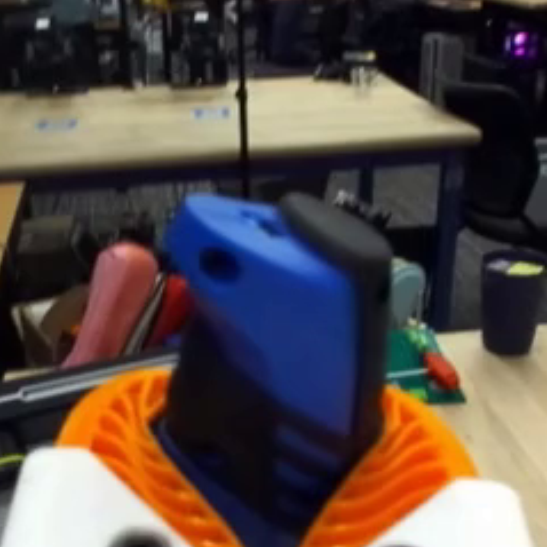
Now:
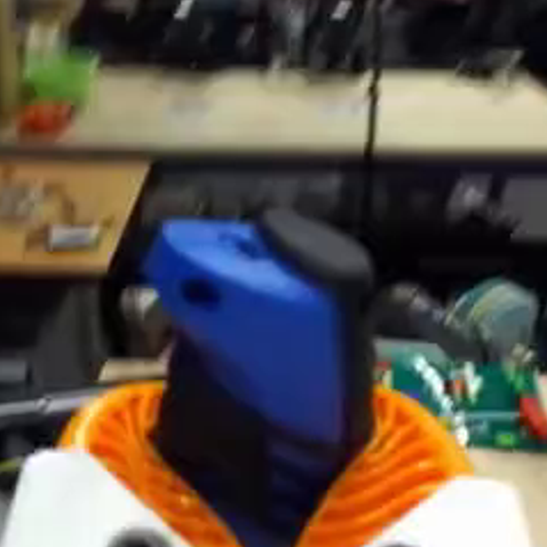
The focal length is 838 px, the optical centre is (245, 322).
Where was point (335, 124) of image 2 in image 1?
[206, 132]
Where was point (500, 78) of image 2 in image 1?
[357, 79]
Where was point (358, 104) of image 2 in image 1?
[227, 110]
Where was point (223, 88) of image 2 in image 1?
[88, 105]
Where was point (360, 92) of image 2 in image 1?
[228, 99]
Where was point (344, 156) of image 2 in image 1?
[220, 161]
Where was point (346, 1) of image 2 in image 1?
[203, 13]
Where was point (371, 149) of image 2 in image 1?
[246, 152]
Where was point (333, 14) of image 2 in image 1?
[191, 26]
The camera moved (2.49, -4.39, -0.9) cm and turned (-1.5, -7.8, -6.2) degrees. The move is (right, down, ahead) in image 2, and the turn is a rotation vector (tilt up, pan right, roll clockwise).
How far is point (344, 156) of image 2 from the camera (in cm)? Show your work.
Match in image 1: (220, 161)
Lens distortion: small
Without the rotation = (220, 161) rotated by (1.5, 7.8, 6.2) degrees = (353, 141)
Disparity in y = 141 - 156 = -15 px
Pixels from centre = 141 - 322 = -181 px
Depth = (focal length * move down - pixels from centre * move ahead) / disparity = (838 * (-4.39) - (-181) * (-0.9)) / (-15) = (-3678.82 - 162.9) / (-15) = -3841.72 / (-15) = 256.1 cm
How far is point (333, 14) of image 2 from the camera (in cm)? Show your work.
Match in image 1: (191, 26)
Lens distortion: small
Without the rotation = (191, 26) rotated by (1.5, 7.8, 6.2) degrees = (339, 2)
Disparity in y = 2 - 14 = -12 px
Pixels from centre = 2 - 322 = -320 px
Depth = (focal length * move down - pixels from centre * move ahead) / disparity = (838 * (-4.39) - (-320) * (-0.9)) / (-12) = (-3678.82 - 288) / (-12) = -3966.82 / (-12) = 330.6 cm
